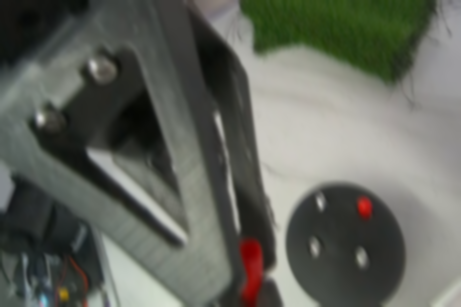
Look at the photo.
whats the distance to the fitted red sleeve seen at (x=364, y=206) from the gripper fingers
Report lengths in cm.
21.1 cm, roughly.

